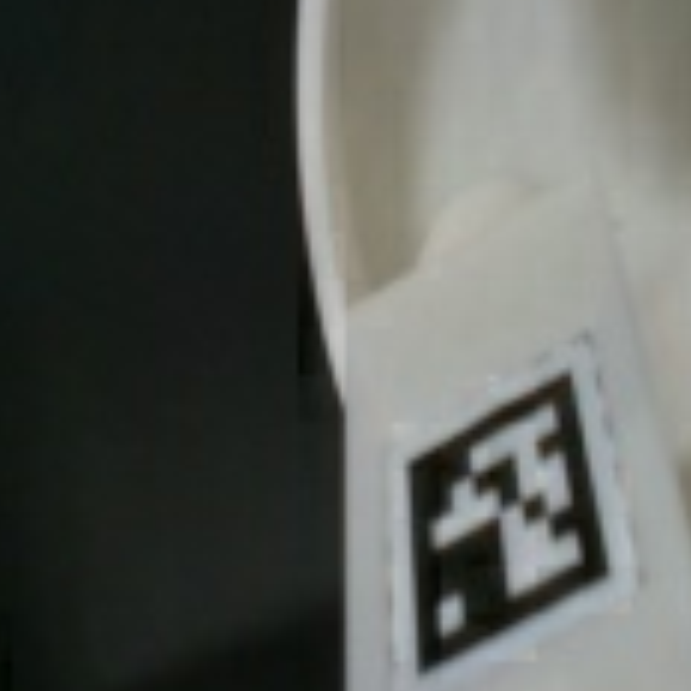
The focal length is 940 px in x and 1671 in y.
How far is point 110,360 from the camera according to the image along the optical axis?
168 millimetres

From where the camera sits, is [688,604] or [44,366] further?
[44,366]

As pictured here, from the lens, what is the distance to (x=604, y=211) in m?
0.118

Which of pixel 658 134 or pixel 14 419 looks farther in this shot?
pixel 14 419

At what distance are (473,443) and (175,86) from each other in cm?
7.2

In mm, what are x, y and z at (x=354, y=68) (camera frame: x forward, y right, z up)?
(143, 1, 23)

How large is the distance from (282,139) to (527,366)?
0.061 metres

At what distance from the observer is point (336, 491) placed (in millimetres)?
168

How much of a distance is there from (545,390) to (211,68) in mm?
72

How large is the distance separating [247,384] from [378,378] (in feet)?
0.166

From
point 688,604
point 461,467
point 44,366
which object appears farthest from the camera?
point 44,366

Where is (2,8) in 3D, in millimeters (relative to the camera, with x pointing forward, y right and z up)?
(158, -53, 29)

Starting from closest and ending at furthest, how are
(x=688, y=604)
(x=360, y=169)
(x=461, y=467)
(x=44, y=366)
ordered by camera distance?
(x=688, y=604)
(x=461, y=467)
(x=360, y=169)
(x=44, y=366)

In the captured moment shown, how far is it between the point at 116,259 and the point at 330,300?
46 millimetres

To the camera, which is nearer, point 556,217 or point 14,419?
point 556,217

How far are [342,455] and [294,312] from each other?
1.7 centimetres

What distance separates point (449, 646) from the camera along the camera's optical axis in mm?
92

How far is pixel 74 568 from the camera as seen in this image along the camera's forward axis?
0.177 metres

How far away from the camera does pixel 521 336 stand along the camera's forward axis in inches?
4.42

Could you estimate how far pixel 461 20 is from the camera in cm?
14.7

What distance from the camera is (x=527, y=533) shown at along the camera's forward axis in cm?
9.6

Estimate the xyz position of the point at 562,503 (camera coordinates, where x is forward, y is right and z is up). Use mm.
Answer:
(96, 23, -9)

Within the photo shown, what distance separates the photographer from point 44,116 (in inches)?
6.33
